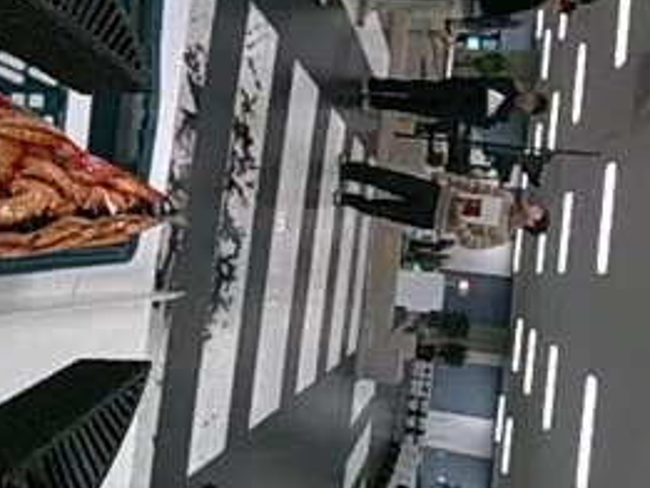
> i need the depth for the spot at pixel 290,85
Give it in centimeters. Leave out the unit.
323.0
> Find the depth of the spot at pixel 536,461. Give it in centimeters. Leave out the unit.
850.6
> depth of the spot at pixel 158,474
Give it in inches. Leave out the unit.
89.2
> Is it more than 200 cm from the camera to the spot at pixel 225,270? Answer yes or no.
Yes.
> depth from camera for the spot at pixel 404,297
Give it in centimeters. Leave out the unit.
888.7
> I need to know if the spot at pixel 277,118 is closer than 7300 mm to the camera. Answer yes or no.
Yes.
